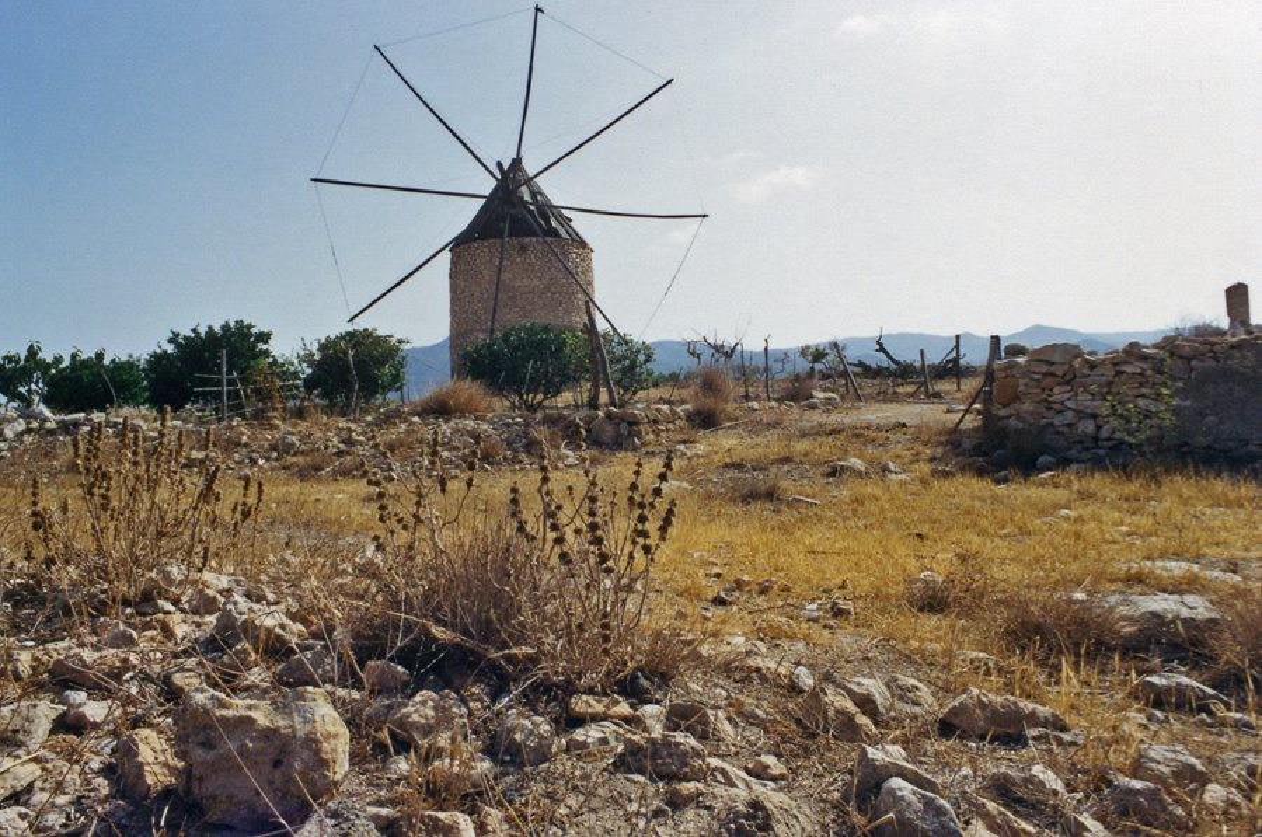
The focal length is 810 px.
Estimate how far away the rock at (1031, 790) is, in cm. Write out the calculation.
Edges: (983, 787), (1066, 787)
Real size ≈ 22.5 cm
Apparent size = 1066 − 983 = 83 px
Distance from the camera = focal length × real size ÷ apparent size = 810 × 22.5 ÷ 83 = 219.6 cm
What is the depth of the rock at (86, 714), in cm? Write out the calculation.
Edges: (62, 720), (112, 710)
Real size ≈ 13.3 cm
Apparent size = √((112 − 62)² + (720 − 710)²) = 51 px
Distance from the camera = focal length × real size ÷ apparent size = 810 × 13.3 ÷ 51 = 211.2 cm
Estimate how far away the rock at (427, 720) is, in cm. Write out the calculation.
Edges: (386, 721), (468, 720)
Real size ≈ 22.2 cm
Apparent size = √((468 − 386)² + (721 − 720)²) = 82 px
Distance from the camera = focal length × real size ÷ apparent size = 810 × 22.2 ÷ 82 = 219.3 cm
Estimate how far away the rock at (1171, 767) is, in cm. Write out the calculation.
Edges: (1134, 753), (1210, 781)
Real size ≈ 22.3 cm
Apparent size = √((1210 − 1134)² + (781 − 753)²) = 81 px
Distance from the camera = focal length × real size ÷ apparent size = 810 × 22.3 ÷ 81 = 223.0 cm
